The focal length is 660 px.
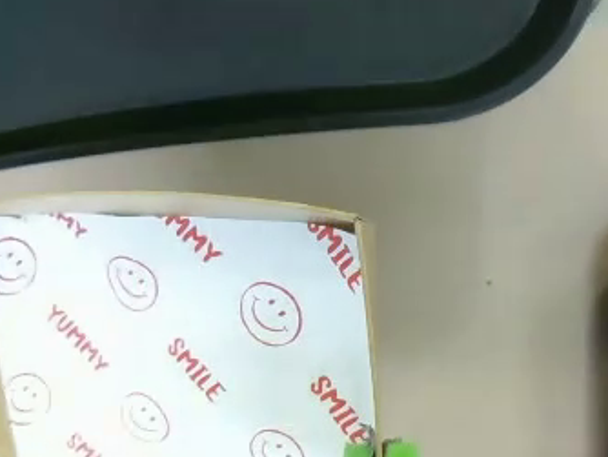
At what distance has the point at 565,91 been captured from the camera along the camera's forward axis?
0.314 metres

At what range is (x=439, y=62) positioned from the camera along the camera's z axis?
1.042 ft

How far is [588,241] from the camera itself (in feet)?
1.068

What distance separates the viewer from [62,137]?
0.351 meters

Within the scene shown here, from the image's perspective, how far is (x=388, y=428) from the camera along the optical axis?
1.181ft

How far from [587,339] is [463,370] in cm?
7.2

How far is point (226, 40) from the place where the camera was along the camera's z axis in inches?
13.00

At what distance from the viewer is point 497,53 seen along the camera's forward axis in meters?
0.311

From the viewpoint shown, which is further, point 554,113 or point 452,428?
point 452,428

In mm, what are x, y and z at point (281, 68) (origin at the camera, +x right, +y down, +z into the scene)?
(-12, -82, 330)

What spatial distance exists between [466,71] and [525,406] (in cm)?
18.7

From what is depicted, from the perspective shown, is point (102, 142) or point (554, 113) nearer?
point (554, 113)

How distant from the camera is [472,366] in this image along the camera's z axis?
0.347 m

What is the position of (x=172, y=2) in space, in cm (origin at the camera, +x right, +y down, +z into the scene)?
(-7.0, -11.9, 32.9)

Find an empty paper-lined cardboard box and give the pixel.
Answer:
(177, 399)

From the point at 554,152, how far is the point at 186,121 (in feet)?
0.624

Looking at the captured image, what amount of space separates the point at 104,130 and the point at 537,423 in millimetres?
292
